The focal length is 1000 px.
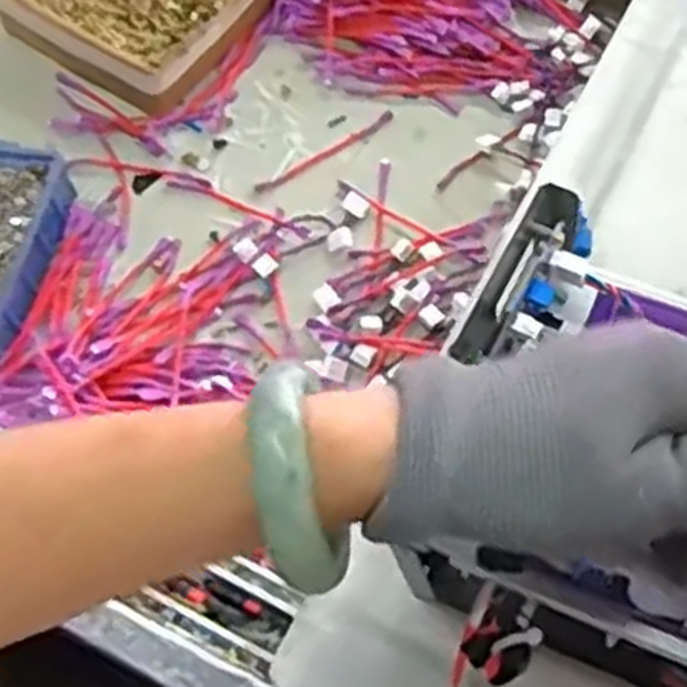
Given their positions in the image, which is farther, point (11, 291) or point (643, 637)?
point (11, 291)

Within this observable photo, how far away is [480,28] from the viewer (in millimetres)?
762

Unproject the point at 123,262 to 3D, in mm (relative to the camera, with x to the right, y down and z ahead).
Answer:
(-154, -61, 747)

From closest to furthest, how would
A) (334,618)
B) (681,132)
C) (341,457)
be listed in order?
(341,457)
(334,618)
(681,132)

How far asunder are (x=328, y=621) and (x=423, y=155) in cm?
35.1

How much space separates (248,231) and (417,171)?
0.430 feet

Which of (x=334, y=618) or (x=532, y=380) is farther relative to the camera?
(x=334, y=618)

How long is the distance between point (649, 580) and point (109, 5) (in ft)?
2.09

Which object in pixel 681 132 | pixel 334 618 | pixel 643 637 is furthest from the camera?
pixel 681 132

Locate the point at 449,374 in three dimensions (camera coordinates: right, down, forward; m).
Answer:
(0.032, 0.009, 0.304)

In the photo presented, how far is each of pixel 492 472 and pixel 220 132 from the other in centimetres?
55.0

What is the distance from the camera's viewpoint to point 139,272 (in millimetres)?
741

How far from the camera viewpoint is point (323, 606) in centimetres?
55.7

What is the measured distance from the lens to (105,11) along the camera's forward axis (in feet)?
2.65

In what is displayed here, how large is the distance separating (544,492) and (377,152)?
1.667 ft

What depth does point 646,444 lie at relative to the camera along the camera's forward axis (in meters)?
0.28

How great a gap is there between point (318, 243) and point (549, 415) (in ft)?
1.49

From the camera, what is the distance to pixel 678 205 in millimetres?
618

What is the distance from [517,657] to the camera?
0.45 meters

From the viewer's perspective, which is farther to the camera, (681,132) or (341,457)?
(681,132)

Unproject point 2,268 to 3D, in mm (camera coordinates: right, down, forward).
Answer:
(-227, -54, 718)

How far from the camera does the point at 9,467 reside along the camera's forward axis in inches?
12.76

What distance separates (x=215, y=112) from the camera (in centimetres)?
79.0
